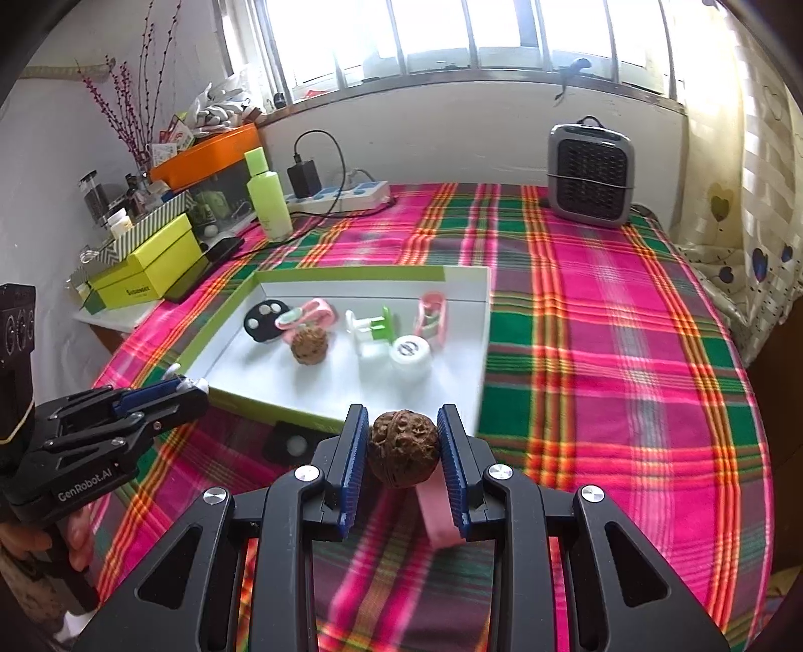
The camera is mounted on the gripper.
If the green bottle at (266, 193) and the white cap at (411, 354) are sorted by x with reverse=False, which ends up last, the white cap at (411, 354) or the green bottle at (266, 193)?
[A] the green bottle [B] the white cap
[B] the white cap

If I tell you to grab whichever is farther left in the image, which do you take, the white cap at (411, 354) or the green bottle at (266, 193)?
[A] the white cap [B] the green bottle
[B] the green bottle

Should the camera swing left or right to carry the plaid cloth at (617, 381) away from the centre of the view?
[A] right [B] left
[B] left

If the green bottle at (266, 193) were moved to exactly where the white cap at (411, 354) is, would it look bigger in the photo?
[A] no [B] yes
[B] yes

